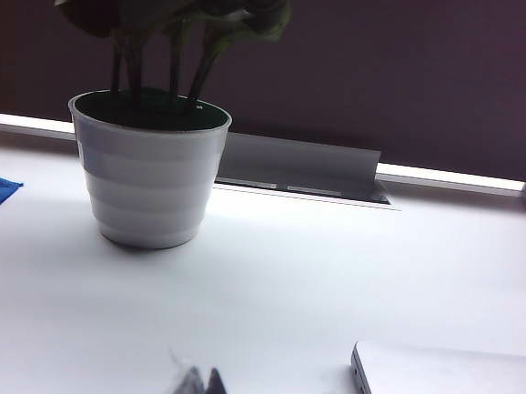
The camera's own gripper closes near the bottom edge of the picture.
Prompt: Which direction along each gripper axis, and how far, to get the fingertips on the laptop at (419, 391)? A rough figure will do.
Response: Right 130 millimeters / down 163 millimeters / forward 129 millimeters

